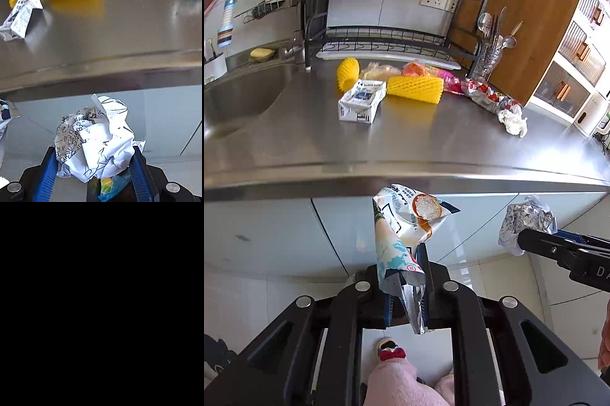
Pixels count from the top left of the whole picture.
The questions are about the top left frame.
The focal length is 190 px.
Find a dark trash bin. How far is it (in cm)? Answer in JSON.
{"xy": [113, 195], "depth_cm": 68.9}
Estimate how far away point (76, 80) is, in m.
0.20
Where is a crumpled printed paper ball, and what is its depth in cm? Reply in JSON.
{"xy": [95, 143], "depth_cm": 10.2}
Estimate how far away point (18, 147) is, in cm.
82.1
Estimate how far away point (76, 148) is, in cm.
10.4
